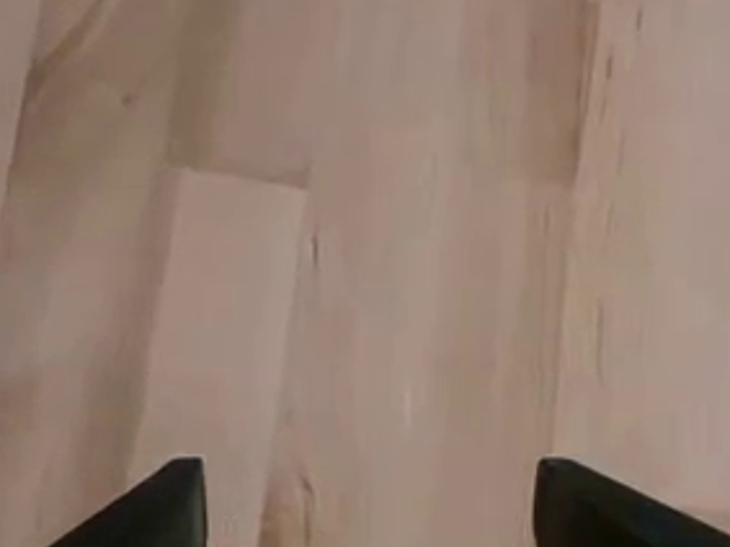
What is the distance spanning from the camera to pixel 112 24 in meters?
0.27

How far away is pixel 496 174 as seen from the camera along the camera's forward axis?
0.29 m

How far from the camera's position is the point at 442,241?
0.28 meters

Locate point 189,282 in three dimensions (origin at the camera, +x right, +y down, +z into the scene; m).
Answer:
(-0.055, 0.003, 0.258)

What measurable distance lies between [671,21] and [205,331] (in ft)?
0.68

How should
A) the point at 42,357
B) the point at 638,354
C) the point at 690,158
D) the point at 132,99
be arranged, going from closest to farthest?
the point at 42,357 < the point at 132,99 < the point at 638,354 < the point at 690,158

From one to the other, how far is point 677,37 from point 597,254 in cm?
9.1

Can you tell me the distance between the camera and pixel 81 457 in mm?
238

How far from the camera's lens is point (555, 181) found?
11.67 inches

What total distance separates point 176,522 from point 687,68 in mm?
292

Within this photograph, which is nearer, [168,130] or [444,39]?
[168,130]

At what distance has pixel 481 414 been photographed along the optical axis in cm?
27.2

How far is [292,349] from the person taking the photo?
0.26 metres

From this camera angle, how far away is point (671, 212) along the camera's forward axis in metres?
0.30

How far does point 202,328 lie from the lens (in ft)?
0.84

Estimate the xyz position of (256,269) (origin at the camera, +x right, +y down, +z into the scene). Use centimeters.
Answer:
(-3.5, -0.1, 26.4)

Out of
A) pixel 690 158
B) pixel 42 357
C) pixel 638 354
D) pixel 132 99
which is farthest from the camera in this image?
pixel 690 158

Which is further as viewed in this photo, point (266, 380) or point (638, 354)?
point (638, 354)

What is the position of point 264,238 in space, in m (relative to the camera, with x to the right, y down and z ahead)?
(-0.032, -0.011, 0.266)

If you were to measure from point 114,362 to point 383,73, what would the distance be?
0.430ft

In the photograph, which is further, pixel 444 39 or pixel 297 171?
pixel 444 39

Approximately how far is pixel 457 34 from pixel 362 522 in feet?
0.55

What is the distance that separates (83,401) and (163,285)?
0.04 meters
